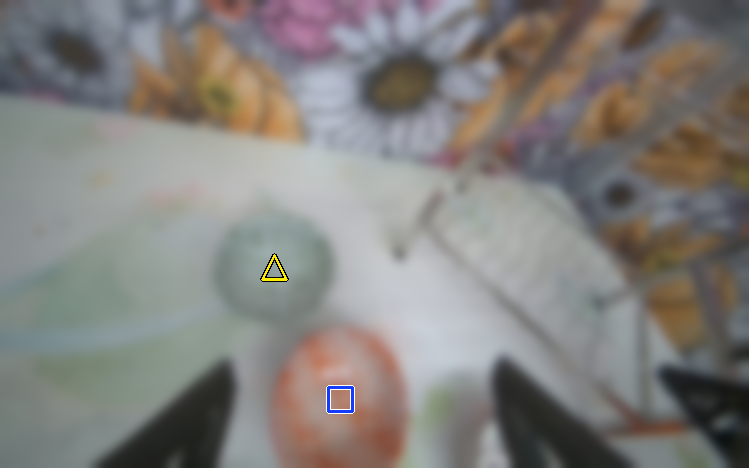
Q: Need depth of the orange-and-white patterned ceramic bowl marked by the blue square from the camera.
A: 0.263m
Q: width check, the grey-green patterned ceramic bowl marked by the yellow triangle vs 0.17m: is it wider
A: No
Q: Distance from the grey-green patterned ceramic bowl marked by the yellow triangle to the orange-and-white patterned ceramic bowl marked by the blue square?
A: 0.153m
